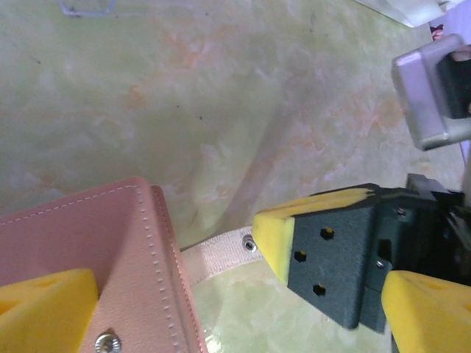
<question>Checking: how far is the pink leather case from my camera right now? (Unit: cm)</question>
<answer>9.7 centimetres</answer>
